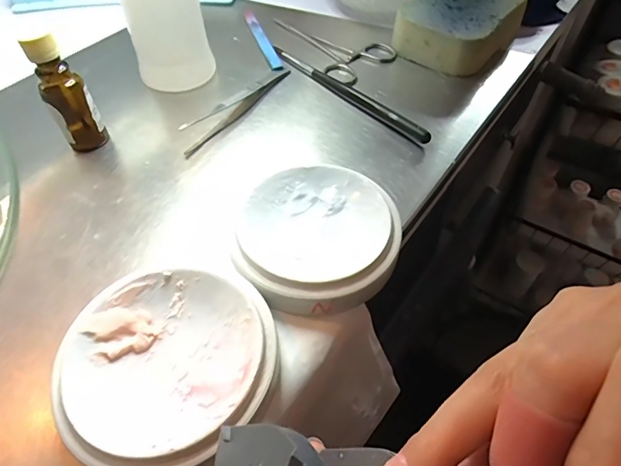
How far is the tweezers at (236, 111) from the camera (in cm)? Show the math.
Opposite edges: (186, 158), (285, 70)
True size across the line of sight: about 9.8 cm
Size in the image = sqrt((285 - 186)^2 + (158 - 70)^2) = 132 px
Focal length: about 430 px
Depth = focal length * true size / size in the image = 430 * 9.8 / 132 = 31.9 cm
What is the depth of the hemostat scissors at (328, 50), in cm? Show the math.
Opposite edges: (276, 24), (396, 52)
True size across the line of sight: about 10.8 cm
Size in the image = sqrt((396 - 276)^2 + (52 - 24)^2) = 123 px
Depth = focal length * true size / size in the image = 430 * 10.8 / 123 = 37.8 cm
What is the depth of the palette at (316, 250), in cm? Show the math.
Opposite edges: (232, 243), (401, 242)
True size across the line of sight: about 9.1 cm
Size in the image = sqrt((401 - 232)^2 + (243 - 242)^2) = 169 px
Depth = focal length * true size / size in the image = 430 * 9.1 / 169 = 23.2 cm
